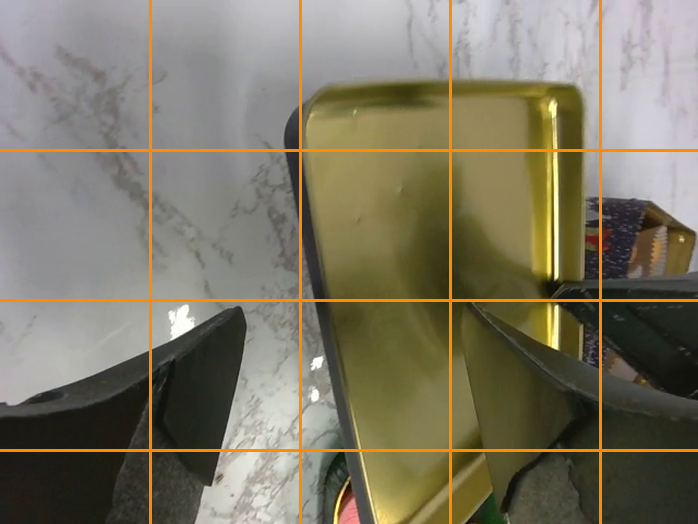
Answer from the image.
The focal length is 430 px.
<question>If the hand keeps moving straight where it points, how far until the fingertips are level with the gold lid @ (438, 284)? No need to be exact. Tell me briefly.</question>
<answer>1 in more.</answer>
